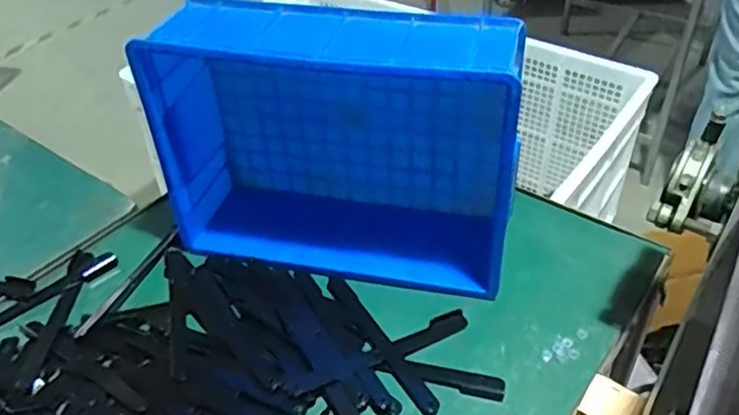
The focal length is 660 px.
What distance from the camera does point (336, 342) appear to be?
2.324 feet

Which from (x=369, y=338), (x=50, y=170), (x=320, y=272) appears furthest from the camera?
(x=50, y=170)

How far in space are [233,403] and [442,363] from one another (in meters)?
0.218

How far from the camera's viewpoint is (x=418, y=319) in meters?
0.737

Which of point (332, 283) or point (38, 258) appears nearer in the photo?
point (332, 283)

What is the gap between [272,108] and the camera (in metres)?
0.800

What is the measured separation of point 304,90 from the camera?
0.790 m

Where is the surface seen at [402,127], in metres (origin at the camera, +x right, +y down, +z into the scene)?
(0.039, -0.095, 0.777)

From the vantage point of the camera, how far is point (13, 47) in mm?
2368

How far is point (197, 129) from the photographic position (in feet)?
2.551

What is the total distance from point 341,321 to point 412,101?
0.859 feet

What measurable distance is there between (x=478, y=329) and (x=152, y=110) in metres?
0.424

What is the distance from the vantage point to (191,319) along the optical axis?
2.429ft

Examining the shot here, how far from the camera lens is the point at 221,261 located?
79.9 cm

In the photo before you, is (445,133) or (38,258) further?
(38,258)

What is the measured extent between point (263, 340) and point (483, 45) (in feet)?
1.240

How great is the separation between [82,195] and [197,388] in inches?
14.46

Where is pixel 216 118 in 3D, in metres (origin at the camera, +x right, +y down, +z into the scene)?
(-0.186, -0.108, 0.804)

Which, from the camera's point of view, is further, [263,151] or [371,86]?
[263,151]

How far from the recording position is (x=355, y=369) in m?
0.687

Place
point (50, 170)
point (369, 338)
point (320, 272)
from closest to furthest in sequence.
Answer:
point (369, 338) → point (320, 272) → point (50, 170)

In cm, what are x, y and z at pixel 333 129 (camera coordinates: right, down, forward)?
(-4.3, -9.4, 78.6)

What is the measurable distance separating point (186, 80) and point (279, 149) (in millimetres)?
155
